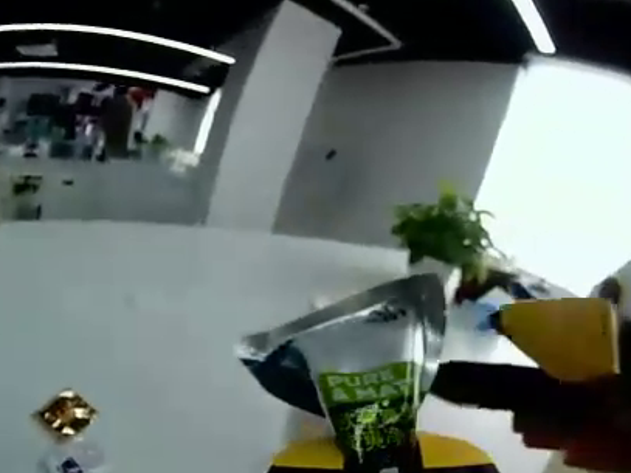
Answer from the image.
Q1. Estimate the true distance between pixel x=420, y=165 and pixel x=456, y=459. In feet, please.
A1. 9.3 feet

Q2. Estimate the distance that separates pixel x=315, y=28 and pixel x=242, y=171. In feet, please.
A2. 4.9 feet

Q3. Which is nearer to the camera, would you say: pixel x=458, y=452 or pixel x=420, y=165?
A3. pixel x=458, y=452

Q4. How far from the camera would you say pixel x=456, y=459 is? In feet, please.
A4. 0.2 feet

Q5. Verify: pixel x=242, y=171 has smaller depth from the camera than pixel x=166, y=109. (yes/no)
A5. yes

